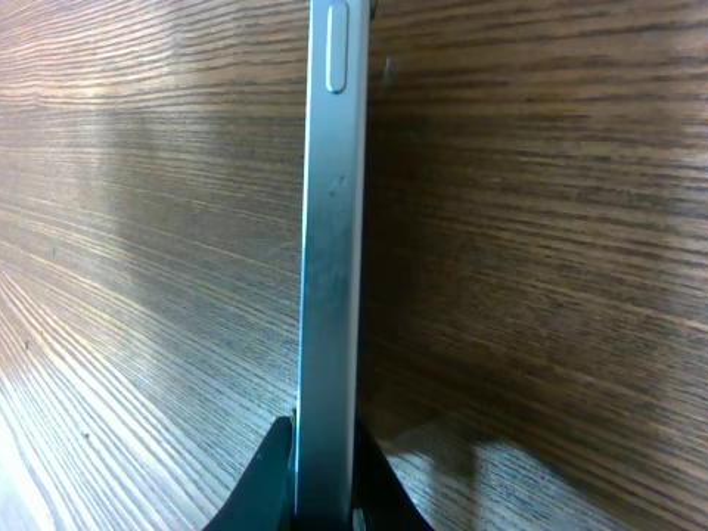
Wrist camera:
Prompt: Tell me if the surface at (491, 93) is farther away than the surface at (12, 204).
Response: No.

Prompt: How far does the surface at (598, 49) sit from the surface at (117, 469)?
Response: Roughly 24.7 cm.

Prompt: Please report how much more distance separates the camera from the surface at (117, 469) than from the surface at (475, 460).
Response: Roughly 11.4 cm.

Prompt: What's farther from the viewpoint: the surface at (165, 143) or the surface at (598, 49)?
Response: The surface at (165, 143).

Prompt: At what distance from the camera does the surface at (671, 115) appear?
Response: Roughly 8.3 cm.

